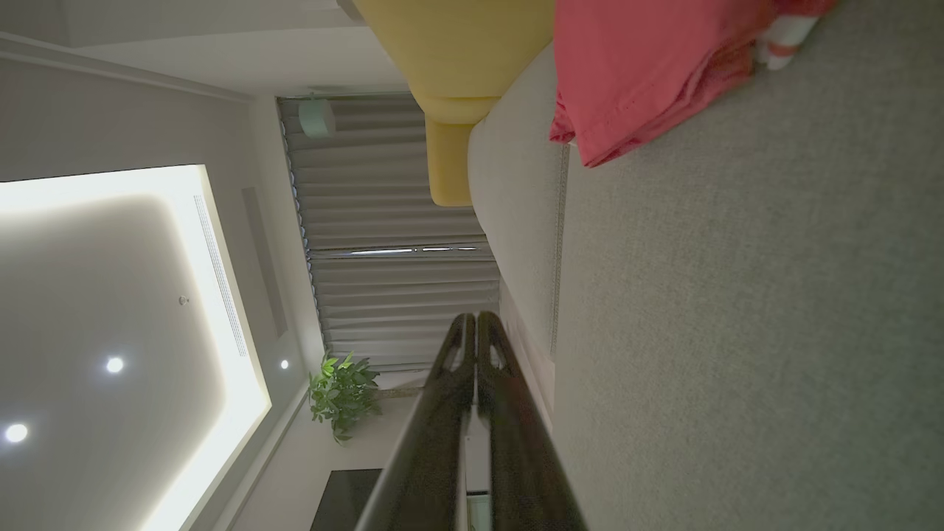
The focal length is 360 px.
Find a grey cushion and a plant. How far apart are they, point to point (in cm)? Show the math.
Grey cushion: pixel (748, 399), depth ≈ 13.8 cm
Plant: pixel (342, 388), depth ≈ 333.7 cm
Difference in the image plane ≈ 154.6 cm
Depth difference = 333.7 − 13.8 = 319.9 cm
Distance = √(difference in the image plane² + depth difference²) = √(154.6² + 319.9²) = 355.3 cm
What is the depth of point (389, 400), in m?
3.729
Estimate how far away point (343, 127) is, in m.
3.320
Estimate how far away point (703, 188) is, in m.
0.159
